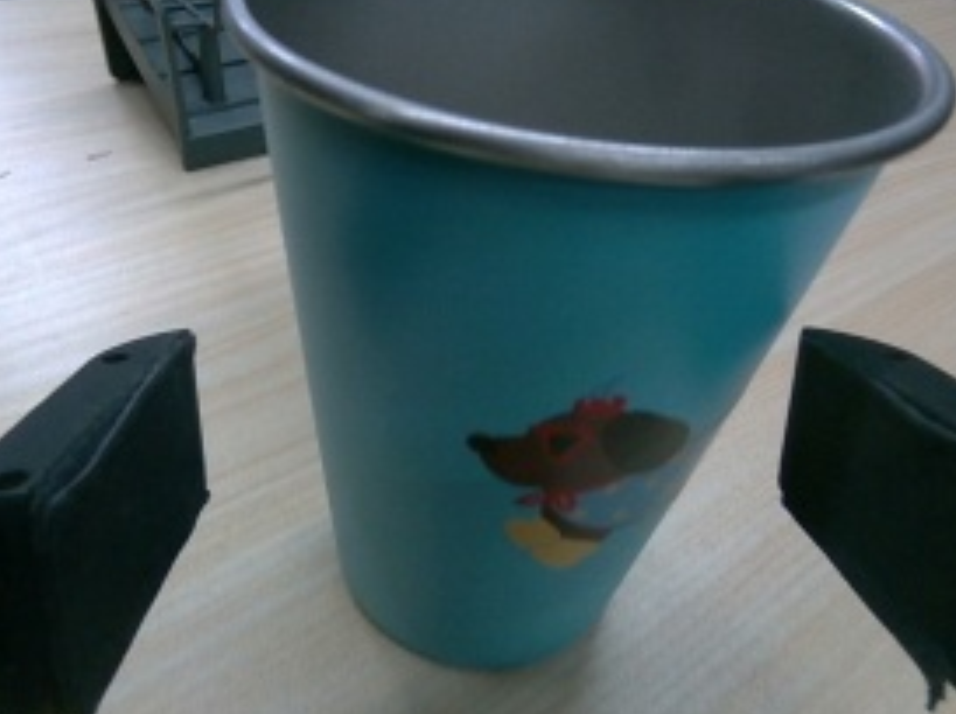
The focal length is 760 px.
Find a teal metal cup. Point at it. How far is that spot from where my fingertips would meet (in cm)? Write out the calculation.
Where the fingertips would meet: at (499, 366), depth ~ 11.4 cm
Teal metal cup: at (590, 117), depth ~ 13.8 cm
Forward = object depth - fingertip depth = 13.8 - 11.4 = 2.4 cm
Right of the fingertips ~ 1.9 cm
Down from the fingertips ~ -4.4 cm
Straight-line distance = sqrt(forward**2 + right**2 + down**2) = sqrt(2.4**2 + 1.9**2 + (-4.4)**2) = 5.4 cm
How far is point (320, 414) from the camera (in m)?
0.118
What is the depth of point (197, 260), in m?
0.235
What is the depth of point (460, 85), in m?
0.136
